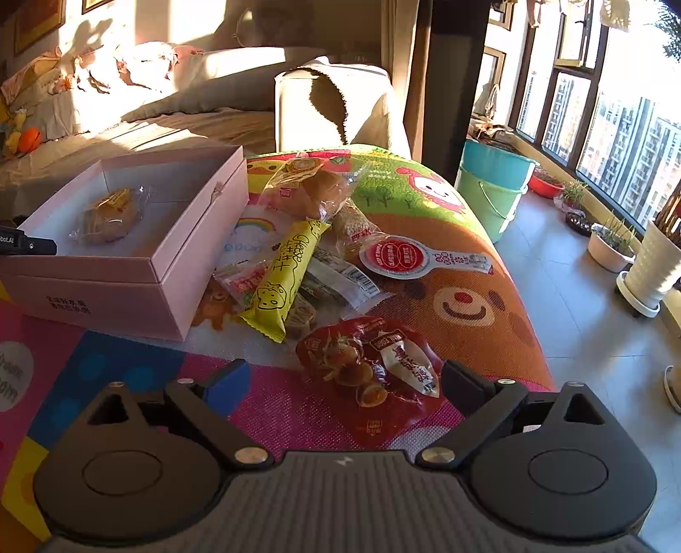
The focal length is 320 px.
Compute the norm of the vector from the glossy red packet at (375, 370) to the square pink cardboard box at (200, 238). A rough figure will do.
15 cm
Could you tell me how far apart point (600, 174) and point (445, 420) really are? A rough figure will do.
279 cm
What is the true 3D distance from point (555, 55) to point (321, 164)? A rough figure will do.
339 cm
Of the glossy red packet at (375, 370) and the square pink cardboard box at (200, 238), which has the smaller depth?
The glossy red packet
Please tell me the depth of point (445, 420) as seen from the camera. A rough figure will do.
16 cm
distance camera point (555, 55)
A rough figure will do.
193 cm
Who's farther from the camera here, point (321, 164) or point (390, 164)?
Point (390, 164)
Depth check: is point (547, 263) in front of point (414, 182) from the camera's point of view? True or false?
False
